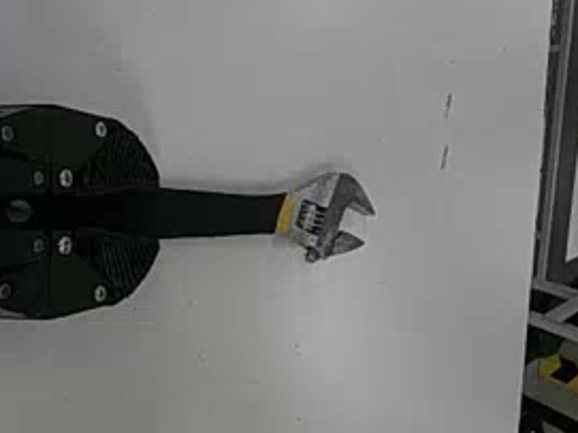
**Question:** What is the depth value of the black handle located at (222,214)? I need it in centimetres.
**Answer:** 21.5cm or so.

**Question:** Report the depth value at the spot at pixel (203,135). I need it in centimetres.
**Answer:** Roughly 22.1cm.

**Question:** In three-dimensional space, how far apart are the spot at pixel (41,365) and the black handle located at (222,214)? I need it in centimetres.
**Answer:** It's about 10.0cm.

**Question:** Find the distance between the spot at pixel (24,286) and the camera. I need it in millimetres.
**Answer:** It's 139mm away.

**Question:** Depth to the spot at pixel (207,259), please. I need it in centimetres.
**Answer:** Roughly 23.4cm from the viewpoint.

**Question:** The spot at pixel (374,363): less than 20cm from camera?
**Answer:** No.

